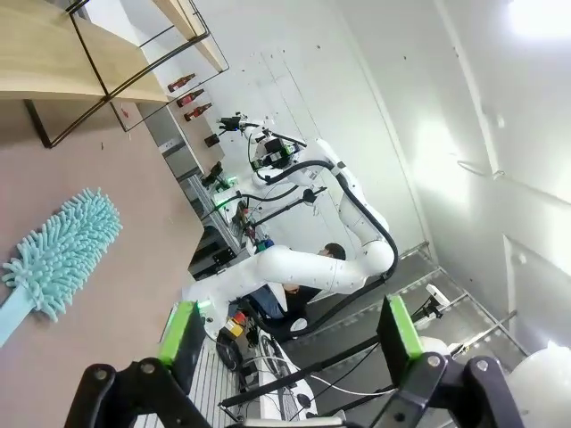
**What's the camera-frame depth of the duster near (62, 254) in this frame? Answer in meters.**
It's roughly 0.377 m from the lens.

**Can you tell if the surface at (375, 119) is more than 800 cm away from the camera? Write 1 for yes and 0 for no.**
0

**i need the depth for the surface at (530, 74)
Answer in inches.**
It's 50.5 in away.

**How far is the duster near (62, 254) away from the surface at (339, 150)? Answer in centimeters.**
Best guess: 354.1 cm.

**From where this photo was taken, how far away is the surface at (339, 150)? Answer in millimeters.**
The surface at (339, 150) sits about 3685 mm away.

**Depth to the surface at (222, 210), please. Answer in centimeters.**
210.8 cm.

